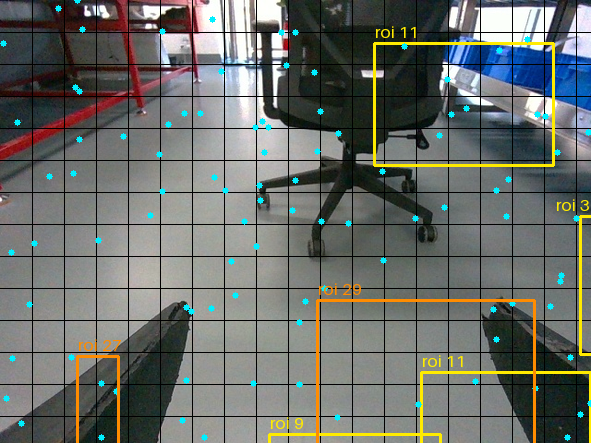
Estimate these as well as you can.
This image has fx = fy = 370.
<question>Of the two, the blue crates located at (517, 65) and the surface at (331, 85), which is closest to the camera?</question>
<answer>The surface at (331, 85).</answer>
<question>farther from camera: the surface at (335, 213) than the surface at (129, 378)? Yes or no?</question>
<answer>Yes.</answer>
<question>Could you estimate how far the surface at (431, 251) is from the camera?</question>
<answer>Approximately 1.156 m.</answer>
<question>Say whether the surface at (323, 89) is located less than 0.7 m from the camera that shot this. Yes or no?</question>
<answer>No.</answer>
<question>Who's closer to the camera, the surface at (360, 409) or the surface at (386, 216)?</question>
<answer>The surface at (360, 409).</answer>
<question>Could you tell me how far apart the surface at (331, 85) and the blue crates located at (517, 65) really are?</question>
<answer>Approximately 1.072 m.</answer>
